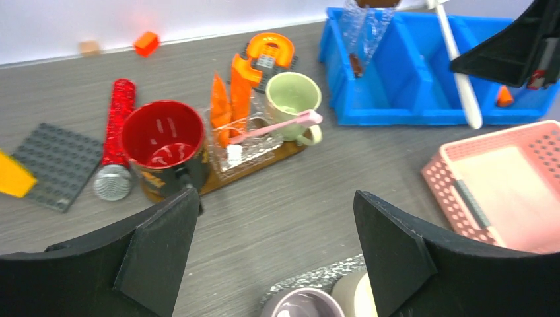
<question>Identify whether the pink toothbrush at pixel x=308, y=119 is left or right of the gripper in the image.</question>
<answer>It's right for the pink toothbrush at pixel x=308, y=119.</answer>
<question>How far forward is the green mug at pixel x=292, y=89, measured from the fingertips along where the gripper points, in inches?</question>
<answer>It's 13.0 in.</answer>
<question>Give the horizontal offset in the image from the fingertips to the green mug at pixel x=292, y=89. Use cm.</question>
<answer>About 2.7 cm right.</answer>
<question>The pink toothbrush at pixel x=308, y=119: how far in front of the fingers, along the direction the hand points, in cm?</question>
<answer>18.7 cm.</answer>
